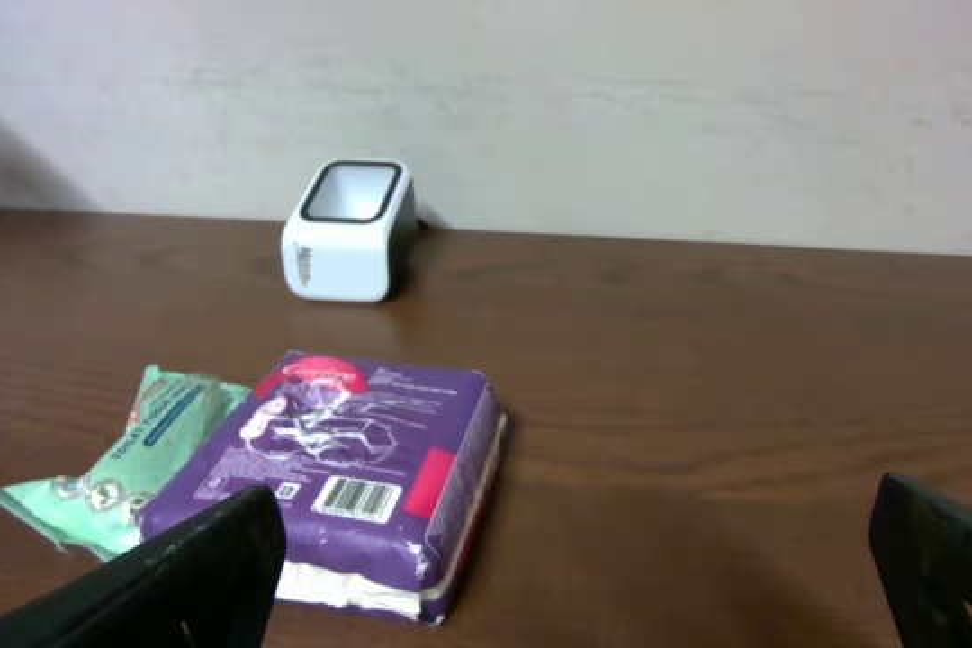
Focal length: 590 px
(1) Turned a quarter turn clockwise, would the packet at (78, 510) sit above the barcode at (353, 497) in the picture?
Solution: Yes
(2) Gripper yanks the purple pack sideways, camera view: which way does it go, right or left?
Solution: Right
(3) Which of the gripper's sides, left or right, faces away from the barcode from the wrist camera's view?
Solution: Right
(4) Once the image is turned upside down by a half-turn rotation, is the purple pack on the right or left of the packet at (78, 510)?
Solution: Left
